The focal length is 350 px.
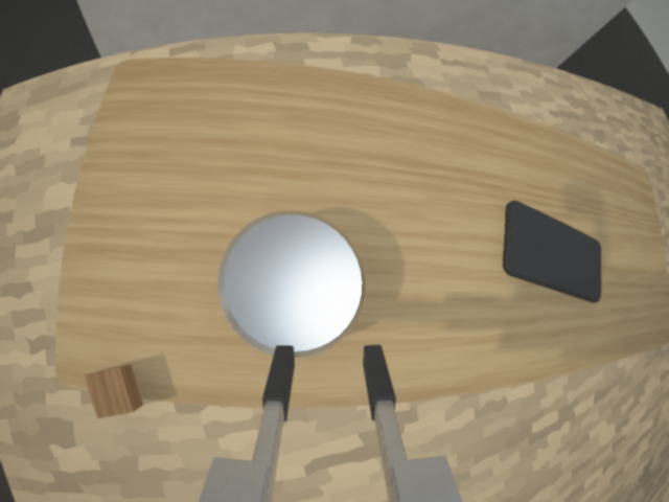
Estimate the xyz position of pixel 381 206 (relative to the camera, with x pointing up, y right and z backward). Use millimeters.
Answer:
(32, 34, -250)

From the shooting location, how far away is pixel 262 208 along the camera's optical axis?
0.230m

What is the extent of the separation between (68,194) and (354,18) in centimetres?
58.1

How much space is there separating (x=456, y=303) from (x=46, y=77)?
40.9 centimetres

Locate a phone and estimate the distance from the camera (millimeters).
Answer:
(551, 253), 270 millimeters

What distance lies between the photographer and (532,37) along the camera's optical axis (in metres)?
0.624

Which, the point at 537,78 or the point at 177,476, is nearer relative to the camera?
the point at 177,476

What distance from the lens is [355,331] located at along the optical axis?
22.6 centimetres

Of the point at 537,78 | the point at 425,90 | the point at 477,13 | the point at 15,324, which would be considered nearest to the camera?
the point at 15,324

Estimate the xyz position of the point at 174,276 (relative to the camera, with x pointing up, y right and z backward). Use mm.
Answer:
(-17, -104, -207)

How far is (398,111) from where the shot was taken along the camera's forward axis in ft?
0.897

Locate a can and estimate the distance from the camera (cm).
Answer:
[292, 282], 18.9 cm

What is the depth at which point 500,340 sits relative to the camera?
0.249 metres

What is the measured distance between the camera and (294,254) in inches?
7.57

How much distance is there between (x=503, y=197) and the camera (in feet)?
0.917

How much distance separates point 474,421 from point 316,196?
20.9 centimetres

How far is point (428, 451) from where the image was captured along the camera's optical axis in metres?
0.218

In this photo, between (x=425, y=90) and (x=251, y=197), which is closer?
(x=251, y=197)

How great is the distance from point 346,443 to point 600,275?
0.296 meters

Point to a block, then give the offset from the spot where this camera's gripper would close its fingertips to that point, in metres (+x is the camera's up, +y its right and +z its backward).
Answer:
(114, 391), offset (-0.034, -0.128, -0.006)
